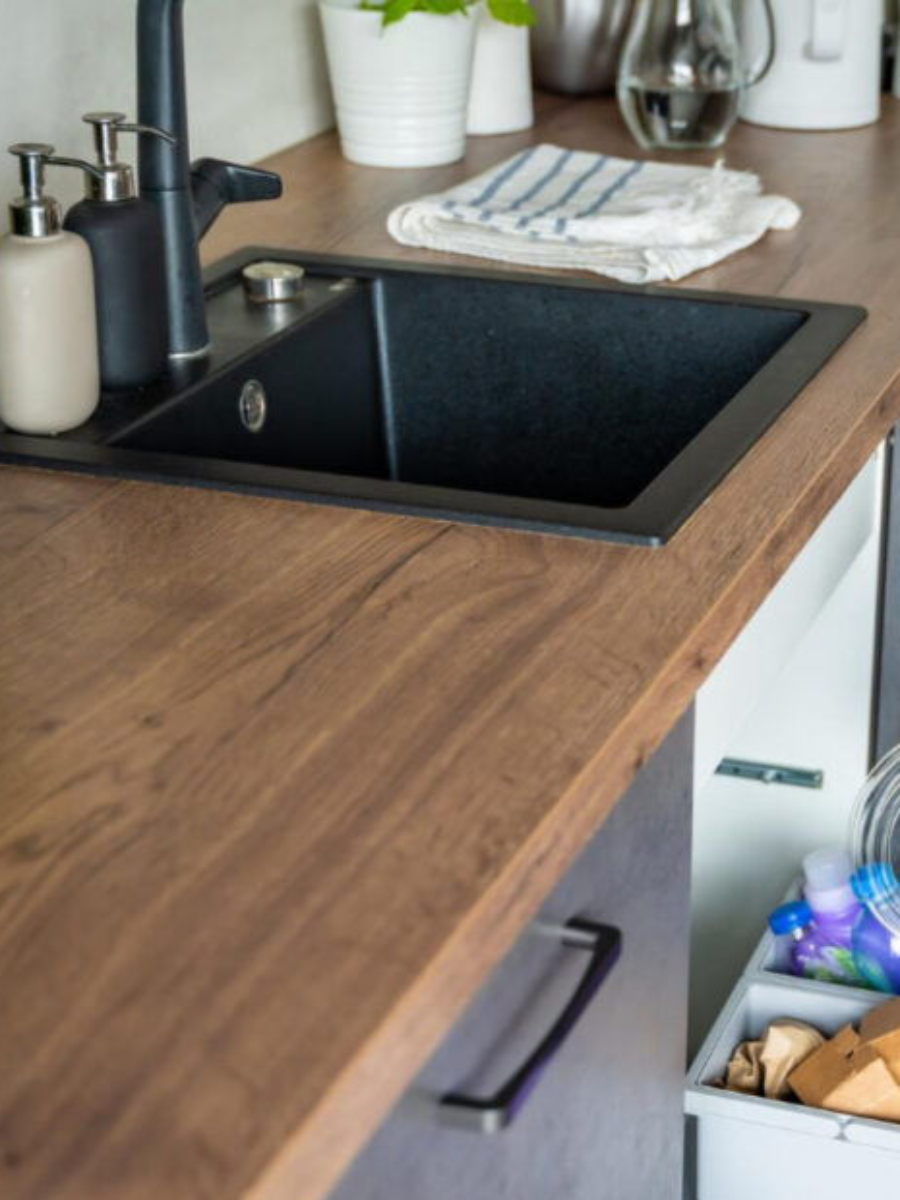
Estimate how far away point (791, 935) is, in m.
1.63
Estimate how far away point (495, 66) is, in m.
2.25
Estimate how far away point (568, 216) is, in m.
1.81
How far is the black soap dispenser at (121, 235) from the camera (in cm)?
134.9
